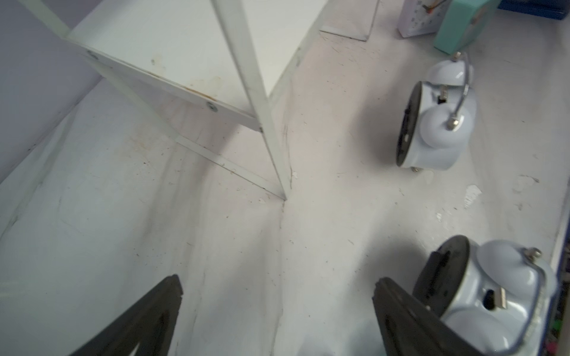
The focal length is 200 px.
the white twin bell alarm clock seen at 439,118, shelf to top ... 11.1 centimetres
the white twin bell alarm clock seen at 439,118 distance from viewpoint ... 16.8 centimetres
